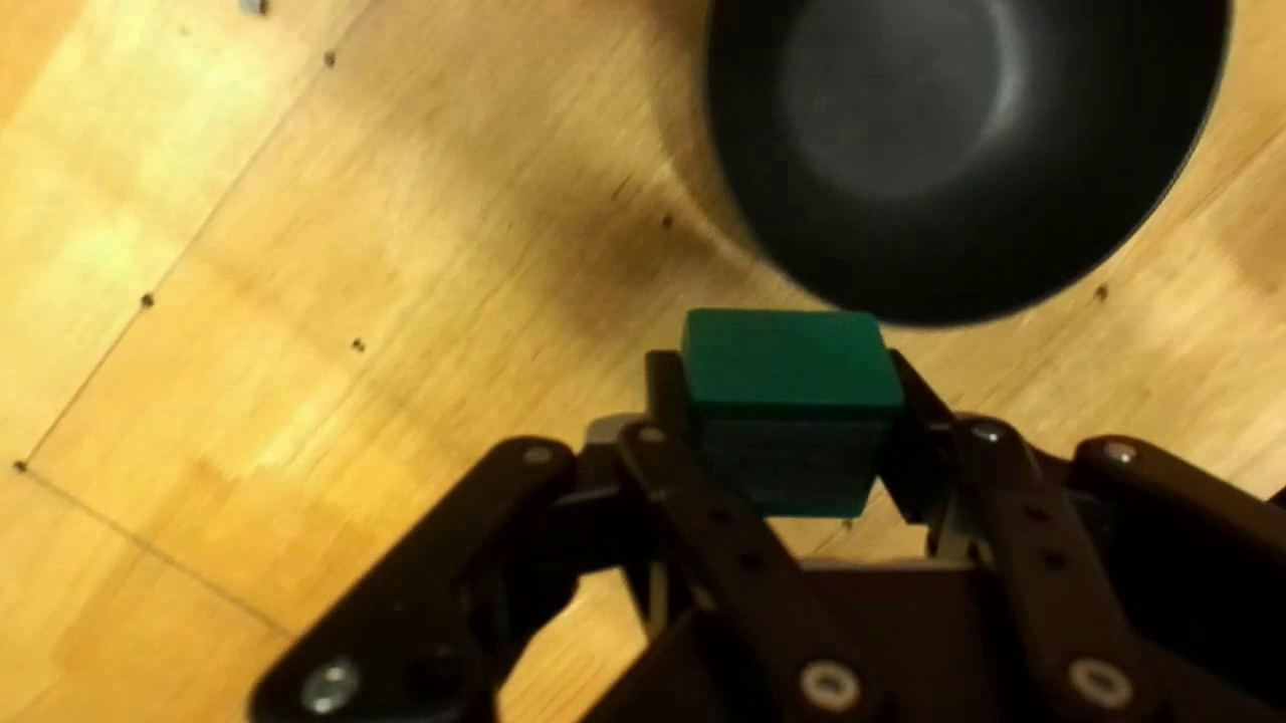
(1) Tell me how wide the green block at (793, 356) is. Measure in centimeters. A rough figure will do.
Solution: 4 cm
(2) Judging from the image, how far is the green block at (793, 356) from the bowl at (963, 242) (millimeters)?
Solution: 229 mm
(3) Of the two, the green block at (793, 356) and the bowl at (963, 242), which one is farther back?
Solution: the bowl
